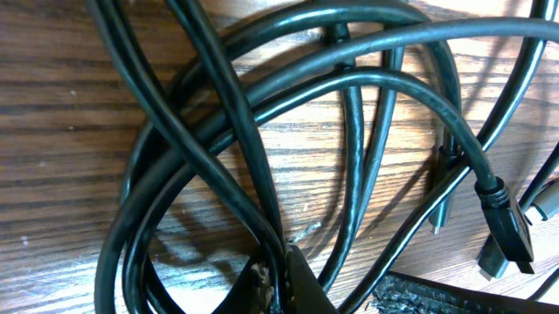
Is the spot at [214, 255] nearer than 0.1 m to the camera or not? yes
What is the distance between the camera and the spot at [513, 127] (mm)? 115 mm
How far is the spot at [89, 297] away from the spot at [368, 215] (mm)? 91 mm
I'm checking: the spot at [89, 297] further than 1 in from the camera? yes
